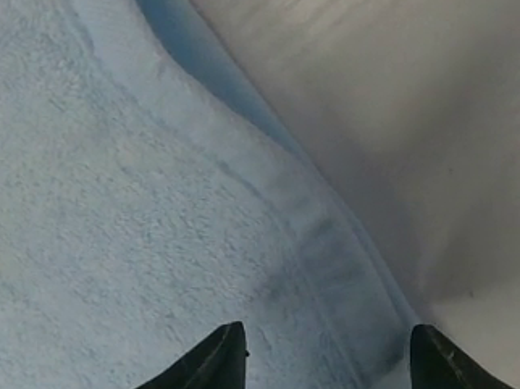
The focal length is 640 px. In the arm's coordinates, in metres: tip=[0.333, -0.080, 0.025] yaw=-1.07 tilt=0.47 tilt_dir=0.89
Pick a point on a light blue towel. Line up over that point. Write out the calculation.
Light blue towel: at (70, 192)
Spot straight below the gripper: (339, 305)
Offset right in the image ≈ -0.071 m
Offset up in the image ≈ 0.026 m
Image right, in the arm's axes = (cos(yaw), sin(yaw)) = (cos(-1.07), sin(-1.07)) = (0.480, -0.877)
Image up, in the arm's axes = (-sin(yaw), cos(yaw)) = (0.877, 0.480)
Move = offset right × image right + offset up × image up = -0.071 × (0.480, -0.877) + 0.026 × (0.877, 0.480) = (-0.011, 0.075) m
New position = tip + move = (0.333, -0.080) + (-0.011, 0.075) = (0.322, -0.005) m
Distance to move = √((-0.011)² + 0.075²) = 0.076 m
Lined up before the move (within 0.02 m)? 0.076 ≥ 0.02, so no
